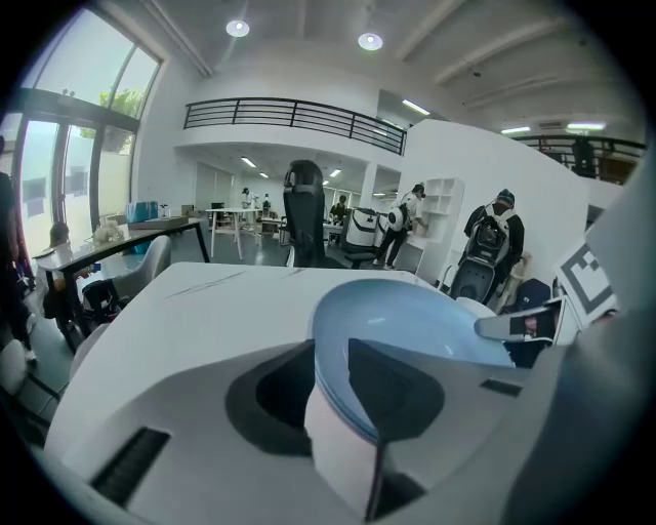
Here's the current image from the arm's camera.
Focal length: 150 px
> Looking at this photo, is point 437,188 or point 343,244 farther from where the picture was taken?
a) point 343,244 b) point 437,188
a
> Distance of point 426,167 from the lens?
a) 142 cm b) 880 cm c) 261 cm d) 479 cm
c
> Now find how far point 437,188 is from point 426,167.
a) 24 cm b) 44 cm c) 78 cm
c
> Tell me how far into the scene point 306,305 sits, measured from the camera.
a) 25 cm b) 13 cm
a
> Which one is closer to the lens, point 238,140 or point 314,406, in this image?
a) point 238,140 b) point 314,406
b
> Tell me how far into the scene point 371,224 sits, measured from the camera.
a) 320 cm b) 554 cm
a
